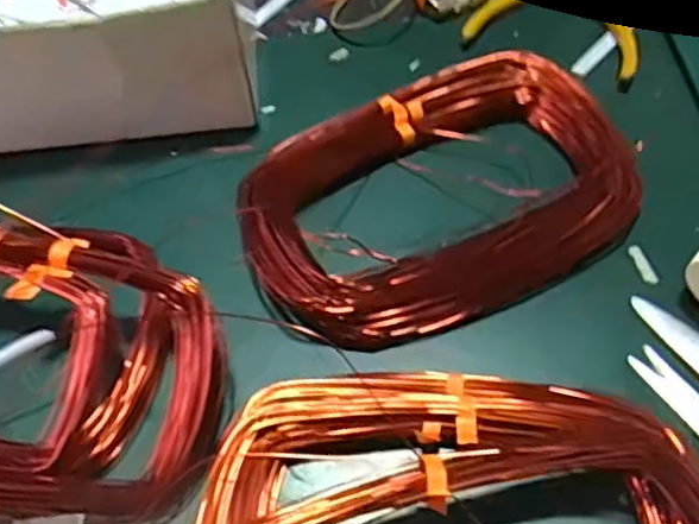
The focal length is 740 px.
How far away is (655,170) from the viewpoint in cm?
35.4

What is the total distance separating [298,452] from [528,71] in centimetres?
20.7

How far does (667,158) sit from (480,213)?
93 mm

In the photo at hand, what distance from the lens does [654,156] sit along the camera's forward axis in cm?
35.9

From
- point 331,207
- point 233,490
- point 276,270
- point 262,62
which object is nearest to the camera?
point 233,490

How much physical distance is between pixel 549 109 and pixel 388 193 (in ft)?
0.281

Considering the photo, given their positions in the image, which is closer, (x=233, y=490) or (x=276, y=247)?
(x=233, y=490)

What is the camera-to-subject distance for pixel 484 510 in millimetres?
278

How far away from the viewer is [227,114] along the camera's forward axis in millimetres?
376

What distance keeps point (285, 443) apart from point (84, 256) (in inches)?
4.29

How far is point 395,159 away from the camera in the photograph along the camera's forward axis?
1.198 ft

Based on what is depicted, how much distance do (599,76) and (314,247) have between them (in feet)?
0.589

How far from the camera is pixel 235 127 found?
0.380m

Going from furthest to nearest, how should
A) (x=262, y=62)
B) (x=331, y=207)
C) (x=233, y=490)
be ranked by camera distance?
1. (x=262, y=62)
2. (x=331, y=207)
3. (x=233, y=490)

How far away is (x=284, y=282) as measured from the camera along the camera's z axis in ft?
1.036

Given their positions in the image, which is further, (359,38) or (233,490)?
(359,38)

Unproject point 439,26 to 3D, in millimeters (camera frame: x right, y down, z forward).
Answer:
(50, -131, 415)

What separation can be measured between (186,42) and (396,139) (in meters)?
0.107

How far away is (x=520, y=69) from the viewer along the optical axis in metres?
0.354

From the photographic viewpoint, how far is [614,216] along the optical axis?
1.057 feet

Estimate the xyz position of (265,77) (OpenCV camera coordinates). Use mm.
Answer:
(-45, -99, 401)

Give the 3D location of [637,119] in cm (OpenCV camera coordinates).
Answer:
(14.5, -7.2, 37.5)

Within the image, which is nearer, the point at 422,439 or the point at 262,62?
the point at 422,439
